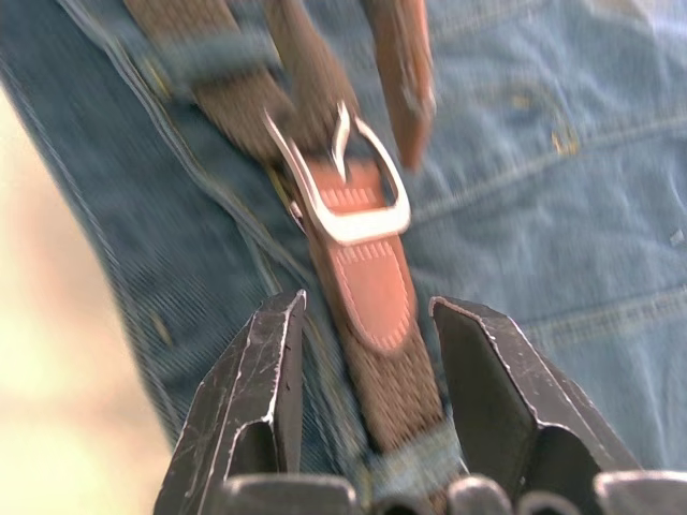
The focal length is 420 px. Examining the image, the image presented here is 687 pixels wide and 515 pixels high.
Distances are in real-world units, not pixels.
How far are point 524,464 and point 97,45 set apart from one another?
0.14 m

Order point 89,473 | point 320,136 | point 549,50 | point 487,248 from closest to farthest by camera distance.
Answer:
point 89,473 < point 320,136 < point 487,248 < point 549,50

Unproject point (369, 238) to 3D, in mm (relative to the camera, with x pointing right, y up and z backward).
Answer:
(8, 5, -124)

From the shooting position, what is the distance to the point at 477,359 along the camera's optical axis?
0.08 metres

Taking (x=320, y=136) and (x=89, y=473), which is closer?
(x=89, y=473)

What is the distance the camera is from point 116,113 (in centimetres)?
11.7

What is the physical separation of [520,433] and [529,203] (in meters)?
0.14

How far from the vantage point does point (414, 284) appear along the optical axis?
14.8cm

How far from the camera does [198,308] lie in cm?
11.3

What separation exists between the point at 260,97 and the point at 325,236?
2.05 inches

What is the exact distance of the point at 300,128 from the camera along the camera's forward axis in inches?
4.99

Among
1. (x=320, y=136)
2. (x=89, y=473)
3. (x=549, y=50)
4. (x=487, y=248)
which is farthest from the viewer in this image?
(x=549, y=50)

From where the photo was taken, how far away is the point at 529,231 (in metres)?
0.18

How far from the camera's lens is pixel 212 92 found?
5.11 inches

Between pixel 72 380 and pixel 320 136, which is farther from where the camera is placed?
pixel 320 136

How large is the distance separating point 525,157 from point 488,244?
0.169ft

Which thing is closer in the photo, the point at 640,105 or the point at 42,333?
the point at 42,333

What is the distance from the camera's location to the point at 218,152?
12.9 cm

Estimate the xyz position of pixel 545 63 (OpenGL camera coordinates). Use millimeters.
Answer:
(105, 100, -216)

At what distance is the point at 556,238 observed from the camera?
0.19 m

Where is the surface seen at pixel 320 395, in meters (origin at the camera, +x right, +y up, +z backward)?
(-0.007, -0.040, -0.120)

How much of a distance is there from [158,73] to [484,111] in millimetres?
134

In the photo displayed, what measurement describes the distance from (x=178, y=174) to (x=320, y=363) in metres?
0.07
